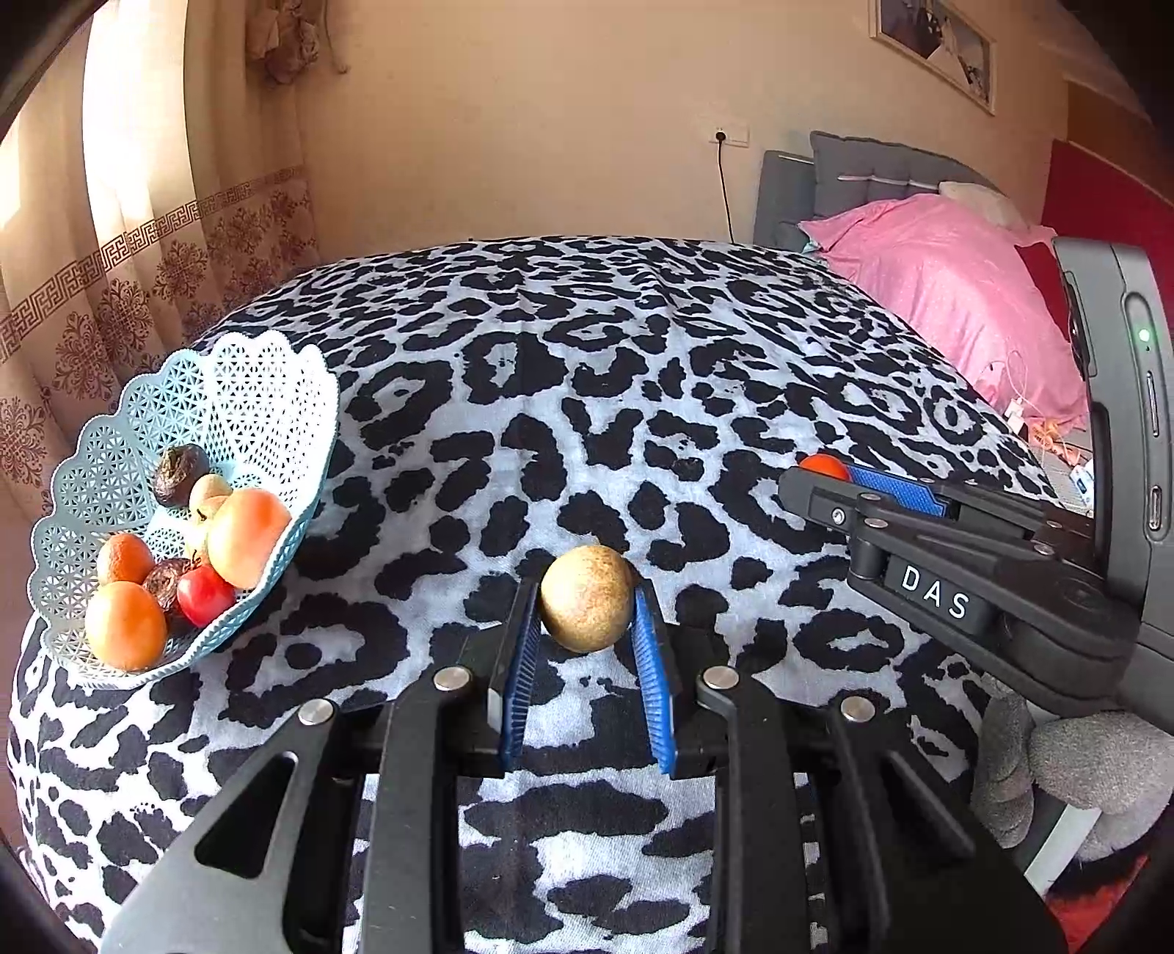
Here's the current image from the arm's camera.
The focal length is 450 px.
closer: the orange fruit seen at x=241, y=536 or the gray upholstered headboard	The orange fruit
